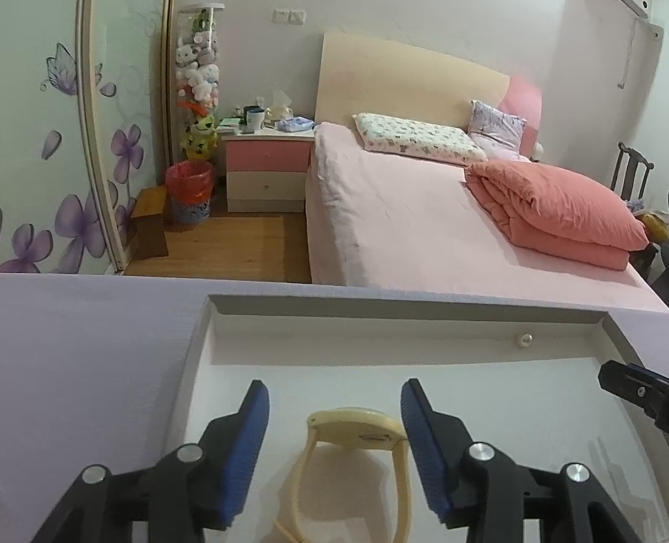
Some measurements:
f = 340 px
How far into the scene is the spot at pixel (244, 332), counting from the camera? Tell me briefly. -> From the viewpoint of this photo, the spot at pixel (244, 332) is 0.198 meters away.
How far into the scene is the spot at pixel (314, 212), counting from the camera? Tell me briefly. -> From the viewpoint of this photo, the spot at pixel (314, 212) is 1.402 meters away.
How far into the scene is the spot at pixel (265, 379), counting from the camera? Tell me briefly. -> From the viewpoint of this photo, the spot at pixel (265, 379) is 0.187 meters away.
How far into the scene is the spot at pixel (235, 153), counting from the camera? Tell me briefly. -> From the viewpoint of this photo, the spot at pixel (235, 153) is 1.646 meters away.
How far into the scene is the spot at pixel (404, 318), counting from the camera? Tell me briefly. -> From the viewpoint of this photo, the spot at pixel (404, 318) is 0.213 meters away.
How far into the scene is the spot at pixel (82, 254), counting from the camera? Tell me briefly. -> From the viewpoint of this photo, the spot at pixel (82, 254) is 1.039 meters away.
